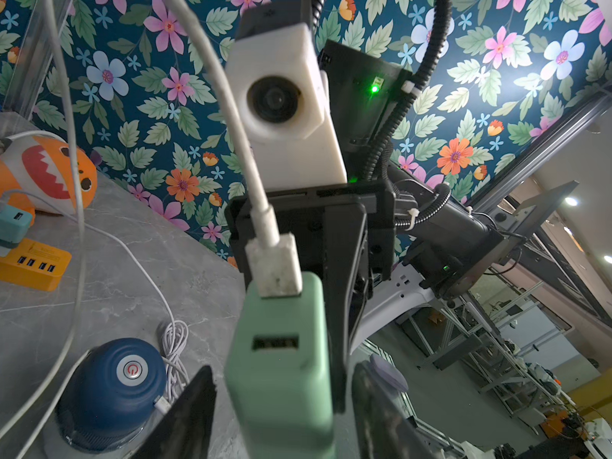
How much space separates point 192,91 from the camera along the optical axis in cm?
57.9

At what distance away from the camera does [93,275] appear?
398 mm

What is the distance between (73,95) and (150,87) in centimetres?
17.9

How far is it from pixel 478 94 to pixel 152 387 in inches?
31.88

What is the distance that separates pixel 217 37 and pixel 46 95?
1.319ft

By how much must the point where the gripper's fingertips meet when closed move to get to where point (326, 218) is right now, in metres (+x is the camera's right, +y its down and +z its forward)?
(0.016, -0.056, 0.033)

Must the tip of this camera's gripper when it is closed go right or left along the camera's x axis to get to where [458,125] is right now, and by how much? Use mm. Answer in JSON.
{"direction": "right", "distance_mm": 377}

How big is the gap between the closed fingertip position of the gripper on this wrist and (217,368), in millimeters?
429

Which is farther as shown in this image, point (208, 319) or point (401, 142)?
point (401, 142)

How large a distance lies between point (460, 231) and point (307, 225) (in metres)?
0.286

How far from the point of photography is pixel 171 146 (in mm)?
620

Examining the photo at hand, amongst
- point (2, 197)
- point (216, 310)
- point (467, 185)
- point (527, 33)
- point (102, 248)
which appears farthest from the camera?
point (467, 185)

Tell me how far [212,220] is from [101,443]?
1.785 feet

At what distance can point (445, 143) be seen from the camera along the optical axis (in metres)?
0.677

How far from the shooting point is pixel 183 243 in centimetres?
61.6

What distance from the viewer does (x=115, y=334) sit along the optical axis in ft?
1.189

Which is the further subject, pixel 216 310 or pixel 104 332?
pixel 216 310

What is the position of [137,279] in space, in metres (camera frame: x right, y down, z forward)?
(-0.314, 0.087, 0.455)

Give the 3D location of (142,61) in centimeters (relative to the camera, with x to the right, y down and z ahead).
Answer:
(-36.1, -34.6, 54.1)

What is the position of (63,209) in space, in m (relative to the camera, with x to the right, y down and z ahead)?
(-0.407, -0.032, 0.402)

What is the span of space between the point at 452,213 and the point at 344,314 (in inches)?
10.51

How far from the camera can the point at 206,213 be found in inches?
27.79

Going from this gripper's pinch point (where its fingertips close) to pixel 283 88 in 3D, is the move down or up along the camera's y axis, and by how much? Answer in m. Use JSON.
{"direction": "up", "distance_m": 0.100}

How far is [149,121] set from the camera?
592 millimetres

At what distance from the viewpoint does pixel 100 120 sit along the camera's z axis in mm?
578

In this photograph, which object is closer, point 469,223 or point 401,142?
point 469,223

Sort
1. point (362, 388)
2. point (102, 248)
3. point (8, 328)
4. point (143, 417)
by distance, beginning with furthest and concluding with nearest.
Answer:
point (102, 248) → point (8, 328) → point (143, 417) → point (362, 388)
